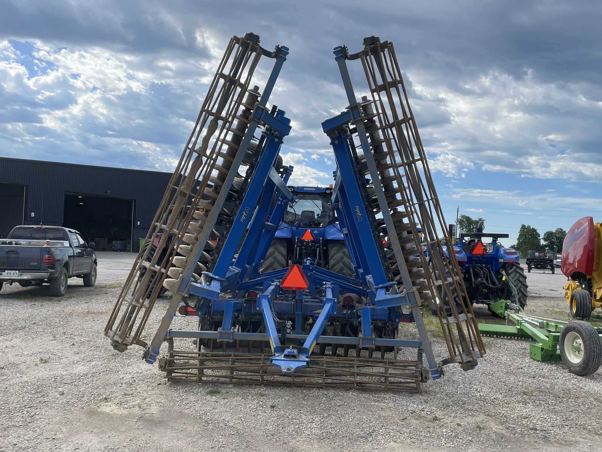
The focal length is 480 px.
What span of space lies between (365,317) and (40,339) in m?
4.80

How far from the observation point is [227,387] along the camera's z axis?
4961 mm

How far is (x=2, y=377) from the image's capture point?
5.09 m

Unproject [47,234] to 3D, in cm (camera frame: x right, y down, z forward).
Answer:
(-651, 23, 1240)

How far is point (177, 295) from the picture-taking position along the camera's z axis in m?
5.01

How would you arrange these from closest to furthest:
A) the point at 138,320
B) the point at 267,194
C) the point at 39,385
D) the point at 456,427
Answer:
1. the point at 456,427
2. the point at 39,385
3. the point at 267,194
4. the point at 138,320

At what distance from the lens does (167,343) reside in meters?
7.10

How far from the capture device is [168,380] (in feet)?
16.8

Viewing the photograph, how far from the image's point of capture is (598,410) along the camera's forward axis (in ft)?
15.4

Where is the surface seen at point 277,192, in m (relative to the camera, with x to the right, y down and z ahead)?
(-0.32, -0.45, 6.59)

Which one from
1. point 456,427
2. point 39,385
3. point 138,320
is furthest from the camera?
point 138,320

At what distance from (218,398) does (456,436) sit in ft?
7.13

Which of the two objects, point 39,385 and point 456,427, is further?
point 39,385

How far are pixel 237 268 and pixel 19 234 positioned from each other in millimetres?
8858

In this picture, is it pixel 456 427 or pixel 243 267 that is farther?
pixel 243 267

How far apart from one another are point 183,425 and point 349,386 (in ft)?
5.83

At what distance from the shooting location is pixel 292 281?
5496 millimetres

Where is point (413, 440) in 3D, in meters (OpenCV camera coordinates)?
(0.89, 1.69, 3.80)

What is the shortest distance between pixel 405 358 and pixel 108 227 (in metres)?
42.7

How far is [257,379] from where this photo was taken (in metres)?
5.09

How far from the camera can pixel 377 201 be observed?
250 inches

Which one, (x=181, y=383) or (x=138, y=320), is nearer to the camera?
(x=181, y=383)

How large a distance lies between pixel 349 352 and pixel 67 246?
8468mm
